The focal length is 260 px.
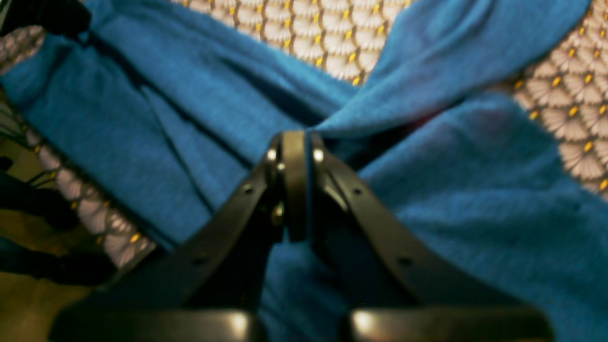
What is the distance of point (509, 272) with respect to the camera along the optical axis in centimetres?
12.9

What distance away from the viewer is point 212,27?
238 mm

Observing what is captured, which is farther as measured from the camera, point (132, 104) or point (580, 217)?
point (132, 104)

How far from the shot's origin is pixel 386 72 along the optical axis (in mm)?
178

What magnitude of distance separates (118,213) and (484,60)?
0.935 ft

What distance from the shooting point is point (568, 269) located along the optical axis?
0.413ft

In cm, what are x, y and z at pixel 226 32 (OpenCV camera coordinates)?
(-7.0, -12.6, 23.4)

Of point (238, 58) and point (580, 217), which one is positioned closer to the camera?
point (580, 217)

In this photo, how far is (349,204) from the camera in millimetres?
77

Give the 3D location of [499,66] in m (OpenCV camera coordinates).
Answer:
(0.143, -0.077, 0.189)

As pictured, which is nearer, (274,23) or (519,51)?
(519,51)

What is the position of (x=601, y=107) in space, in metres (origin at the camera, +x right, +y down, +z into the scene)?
(0.196, -0.042, 0.168)

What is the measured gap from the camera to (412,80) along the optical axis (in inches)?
6.71

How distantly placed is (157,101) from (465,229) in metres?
0.23

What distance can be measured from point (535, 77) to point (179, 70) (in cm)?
27.2

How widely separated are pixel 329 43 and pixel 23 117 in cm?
27.1

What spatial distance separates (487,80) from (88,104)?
0.31 meters

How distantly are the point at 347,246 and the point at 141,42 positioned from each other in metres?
0.27

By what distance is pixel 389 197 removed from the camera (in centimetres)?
14.5

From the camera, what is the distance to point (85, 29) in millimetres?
249

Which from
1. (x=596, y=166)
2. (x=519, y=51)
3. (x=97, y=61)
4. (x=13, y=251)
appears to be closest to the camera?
(x=596, y=166)

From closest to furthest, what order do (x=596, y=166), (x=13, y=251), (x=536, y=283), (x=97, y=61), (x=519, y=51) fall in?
(x=536, y=283) → (x=596, y=166) → (x=519, y=51) → (x=97, y=61) → (x=13, y=251)

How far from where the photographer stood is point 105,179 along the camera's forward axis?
180 millimetres
